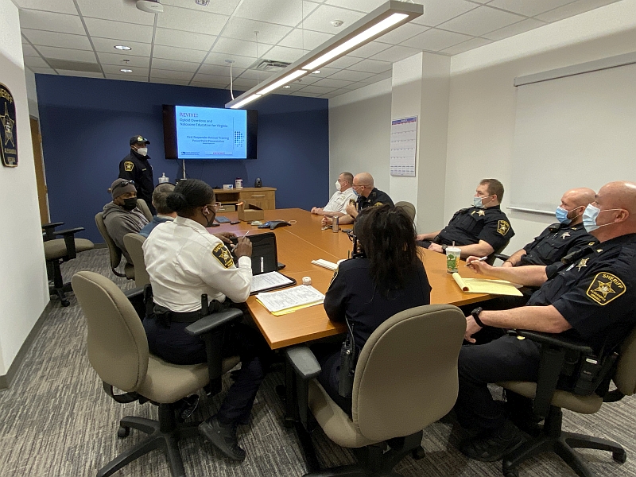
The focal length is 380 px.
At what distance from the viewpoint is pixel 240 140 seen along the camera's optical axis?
6.66 meters

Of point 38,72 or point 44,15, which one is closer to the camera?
point 44,15

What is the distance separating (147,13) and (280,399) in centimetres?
327

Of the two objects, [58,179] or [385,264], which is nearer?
[385,264]

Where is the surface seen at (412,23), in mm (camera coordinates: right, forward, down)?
(861, 3484, -1966)

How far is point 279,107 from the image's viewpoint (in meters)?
7.10

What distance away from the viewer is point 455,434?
1939mm

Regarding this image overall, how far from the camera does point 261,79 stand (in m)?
5.82

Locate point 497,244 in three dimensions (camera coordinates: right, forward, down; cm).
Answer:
(137, 291, 5)

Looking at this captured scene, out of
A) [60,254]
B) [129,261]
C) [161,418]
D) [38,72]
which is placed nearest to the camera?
[161,418]

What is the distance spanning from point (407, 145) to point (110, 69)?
13.6 feet

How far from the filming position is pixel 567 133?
3.52 meters

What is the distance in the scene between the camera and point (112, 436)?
1922 millimetres

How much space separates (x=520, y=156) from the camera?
3.96 metres

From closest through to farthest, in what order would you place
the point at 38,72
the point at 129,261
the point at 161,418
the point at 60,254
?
the point at 161,418
the point at 129,261
the point at 60,254
the point at 38,72

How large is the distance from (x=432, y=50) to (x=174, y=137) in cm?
408

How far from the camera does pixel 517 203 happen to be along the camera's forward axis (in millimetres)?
4039

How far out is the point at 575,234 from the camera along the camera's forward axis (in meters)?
2.32

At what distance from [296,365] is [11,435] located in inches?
66.5

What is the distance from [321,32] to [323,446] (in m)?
3.59

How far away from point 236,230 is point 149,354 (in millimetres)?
1992

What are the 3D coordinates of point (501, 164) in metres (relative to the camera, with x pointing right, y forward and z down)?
(2.02, 4.21, -0.82)

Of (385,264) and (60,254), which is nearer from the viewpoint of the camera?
(385,264)
